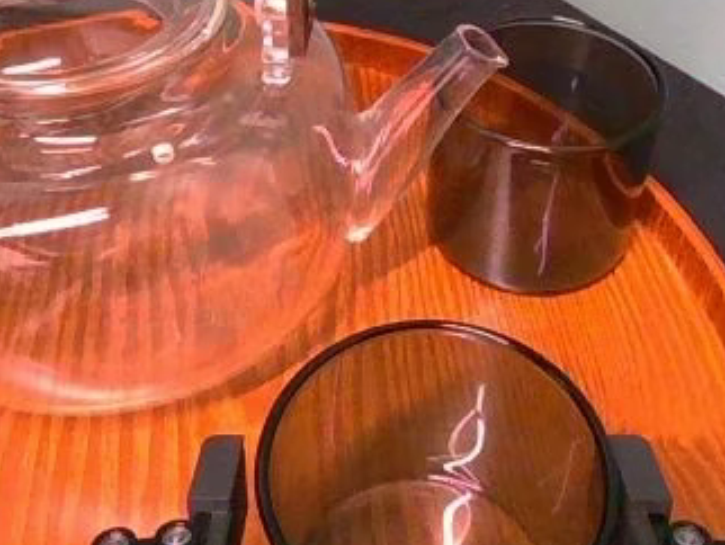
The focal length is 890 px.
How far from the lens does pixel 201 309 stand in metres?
0.222

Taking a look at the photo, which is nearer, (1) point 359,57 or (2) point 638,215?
(2) point 638,215

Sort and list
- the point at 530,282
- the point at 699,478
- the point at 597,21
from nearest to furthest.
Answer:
1. the point at 699,478
2. the point at 530,282
3. the point at 597,21

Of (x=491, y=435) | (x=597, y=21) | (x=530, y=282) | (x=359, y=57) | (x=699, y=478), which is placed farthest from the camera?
(x=597, y=21)

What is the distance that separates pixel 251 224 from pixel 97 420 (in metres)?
0.071

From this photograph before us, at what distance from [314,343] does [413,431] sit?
0.202 ft

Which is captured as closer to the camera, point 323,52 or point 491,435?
point 491,435

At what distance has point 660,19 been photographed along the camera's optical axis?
376 millimetres

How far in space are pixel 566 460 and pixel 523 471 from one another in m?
0.016

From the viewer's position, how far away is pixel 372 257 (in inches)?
11.18

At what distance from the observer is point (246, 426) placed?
242mm

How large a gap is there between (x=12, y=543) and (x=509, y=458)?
0.120 m

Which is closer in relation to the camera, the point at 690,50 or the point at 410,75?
the point at 410,75

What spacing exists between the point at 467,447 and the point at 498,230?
0.077 metres

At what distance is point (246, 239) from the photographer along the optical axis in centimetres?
22.0

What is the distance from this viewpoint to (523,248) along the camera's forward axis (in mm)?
262

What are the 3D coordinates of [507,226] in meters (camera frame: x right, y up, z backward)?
(0.043, 0.014, -0.259)

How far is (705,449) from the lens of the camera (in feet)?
0.771

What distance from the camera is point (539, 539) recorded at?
0.664 ft

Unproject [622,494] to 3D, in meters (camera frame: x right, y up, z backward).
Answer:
(0.048, -0.041, -0.166)

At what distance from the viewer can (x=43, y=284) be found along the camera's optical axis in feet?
0.680

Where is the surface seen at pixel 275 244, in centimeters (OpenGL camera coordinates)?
(-2.2, 0.7, -22.6)

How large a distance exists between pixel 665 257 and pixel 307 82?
0.431 feet
